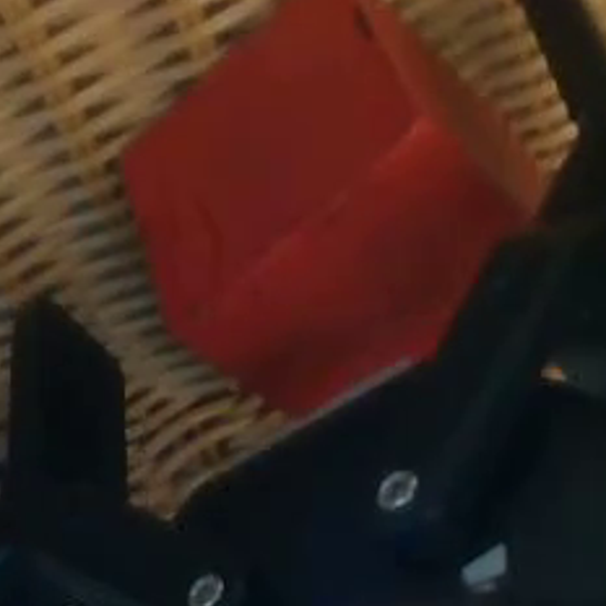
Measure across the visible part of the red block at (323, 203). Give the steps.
Actual size ≈ 6.1 cm
Opposite edges: (185, 342), (451, 76)
Size in pixels = √((451 − 185)² + (342 − 76)²) = 376 px
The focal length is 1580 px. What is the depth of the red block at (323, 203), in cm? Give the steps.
Distance from the camera = focal length × actual size ÷ size in pixels = 1580 × 6.1 ÷ 376 = 25.6 cm
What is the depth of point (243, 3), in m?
0.27
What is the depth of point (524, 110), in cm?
28.7
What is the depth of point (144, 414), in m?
0.32
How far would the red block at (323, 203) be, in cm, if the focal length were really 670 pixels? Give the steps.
Distance from the camera = focal length × actual size ÷ size in pixels = 670 × 6.1 ÷ 376 = 10.9 cm
